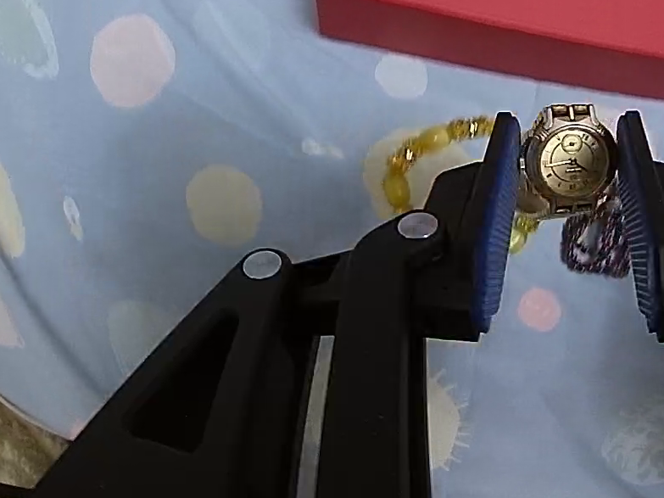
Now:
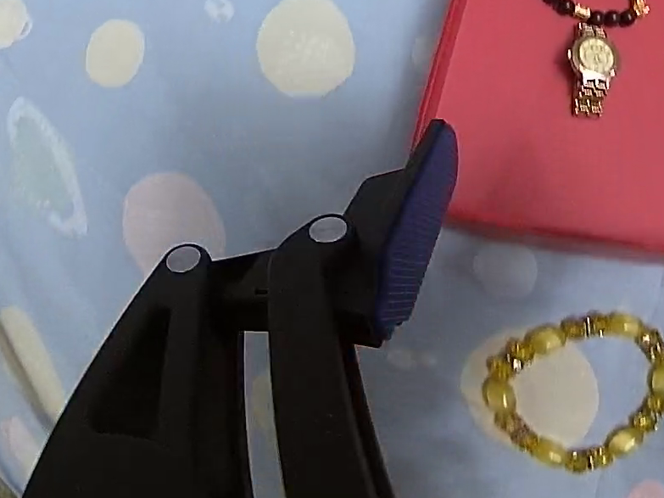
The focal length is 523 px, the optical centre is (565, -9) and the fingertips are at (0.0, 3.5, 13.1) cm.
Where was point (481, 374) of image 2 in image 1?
[382, 171]
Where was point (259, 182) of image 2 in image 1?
[206, 13]
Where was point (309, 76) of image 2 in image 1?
out of view
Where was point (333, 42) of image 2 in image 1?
out of view
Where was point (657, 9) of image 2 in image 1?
out of view
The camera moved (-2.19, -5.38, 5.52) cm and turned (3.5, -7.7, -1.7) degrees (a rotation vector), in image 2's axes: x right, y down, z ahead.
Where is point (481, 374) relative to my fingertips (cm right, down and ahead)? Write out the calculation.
Match in image 1: (382, 171)
Lens distortion: too large to triangulate
Depth by eye ≈ 14.9 cm
Right of the camera ≈ -3.0 cm
Down from the camera ≈ 13.7 cm
Offset = (right, down, depth) - fingertips = (-3.0, 13.7, 14.9) - (0.0, 3.5, 13.1) = (-3.0, 10.2, 1.8) cm
Between the fingers? no
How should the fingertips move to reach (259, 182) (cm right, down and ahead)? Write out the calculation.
Match in image 1: (206, 13)
Lens distortion: too large to triangulate
Depth by eye ≈ 16.4 cm
Right of the camera ≈ -11.6 cm
Down from the camera ≈ 7.2 cm
Offset = (right, down, depth) - fingertips = (-11.6, 7.2, 16.4) - (0.0, 3.5, 13.1) = (-11.6, 3.7, 3.3) cm
Between the fingers? no
